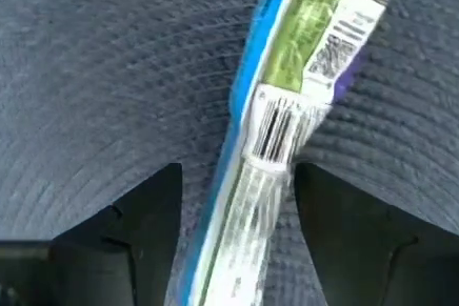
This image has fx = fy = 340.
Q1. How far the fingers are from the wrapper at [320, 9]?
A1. 55 mm.

